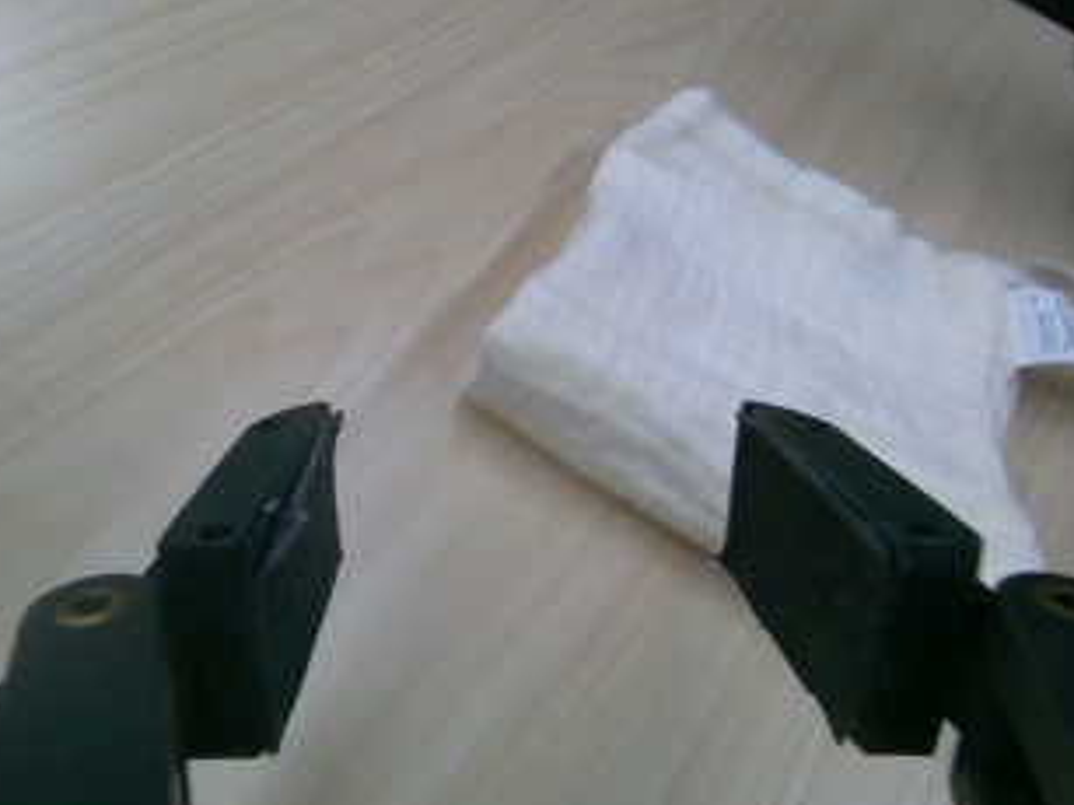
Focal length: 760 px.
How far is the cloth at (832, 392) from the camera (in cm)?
20.5
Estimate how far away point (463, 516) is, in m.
0.19
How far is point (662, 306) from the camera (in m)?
0.20
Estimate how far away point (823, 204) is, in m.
0.25
